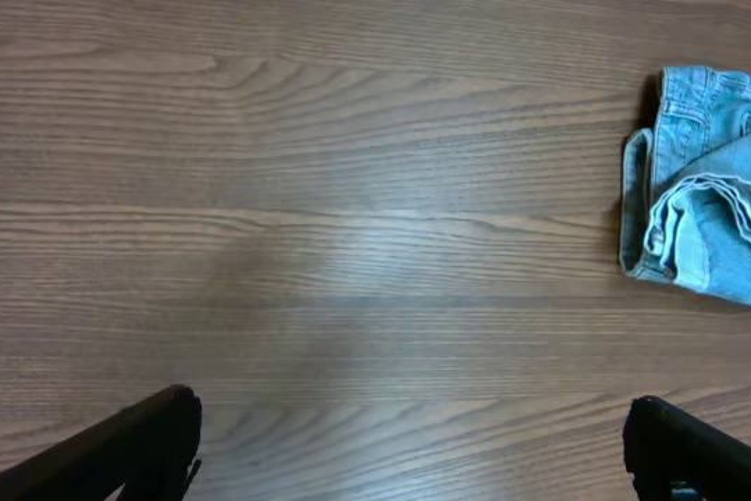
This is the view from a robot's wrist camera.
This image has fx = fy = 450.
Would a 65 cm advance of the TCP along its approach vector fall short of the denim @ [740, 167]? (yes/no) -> No
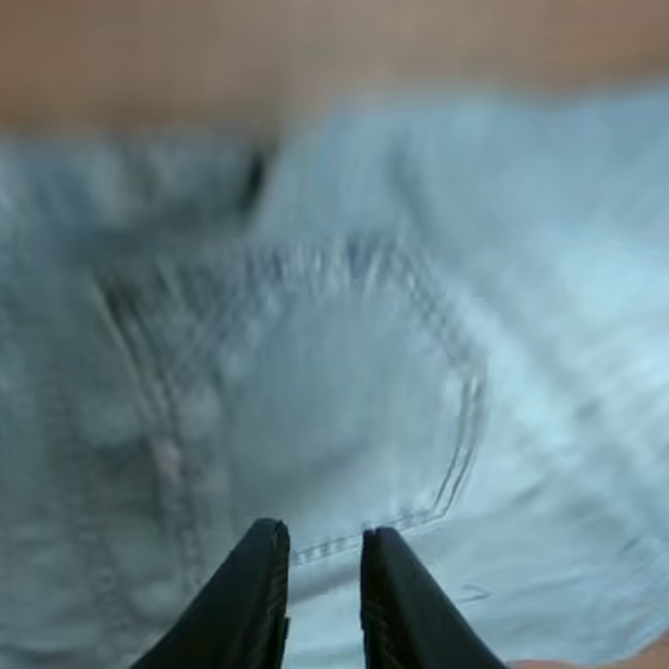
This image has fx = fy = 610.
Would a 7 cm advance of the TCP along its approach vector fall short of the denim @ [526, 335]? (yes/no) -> Yes
